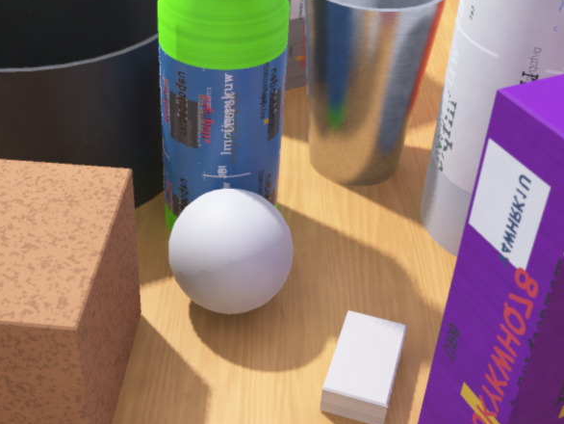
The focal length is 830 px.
Do you think the bottle at (221, 60) or the point at (428, 82) is closer to the camera?
=> bottle at (221, 60)
Depth-wise, how much farther is the cup at (366, 60) than the block at (364, 369)? Report lengths in m. Leave out the unit.
=> 0.069
How much farther than the point at (163, 291) is the pot at (23, 27) from the camera? Report lengths in m. Leave out the unit.
=> 0.126
Estimate depth: the point at (533, 106). Report lengths in m. Leave out the unit.
=> 0.219
Camera-to-point at (31, 300) range? Report lengths in m. Leave out the unit.
=> 0.270
